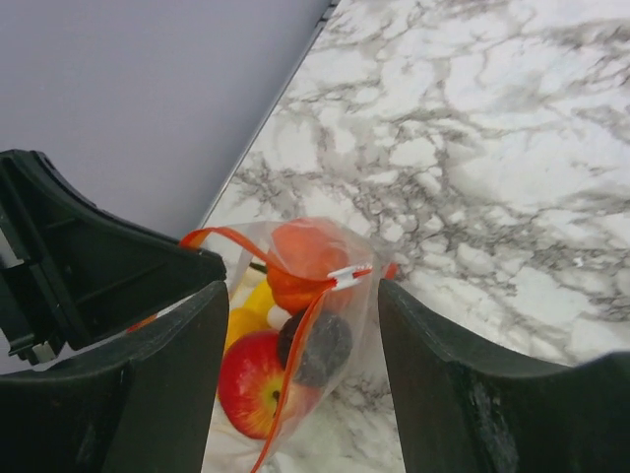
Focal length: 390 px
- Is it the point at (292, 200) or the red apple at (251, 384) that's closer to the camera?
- the red apple at (251, 384)
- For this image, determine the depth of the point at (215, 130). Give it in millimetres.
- 612 mm
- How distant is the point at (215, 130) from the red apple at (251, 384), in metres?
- 0.457 m
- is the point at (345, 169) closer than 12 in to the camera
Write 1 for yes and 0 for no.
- 0
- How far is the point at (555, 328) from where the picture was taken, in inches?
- 12.4 in
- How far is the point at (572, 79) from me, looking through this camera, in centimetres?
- 38.1 cm
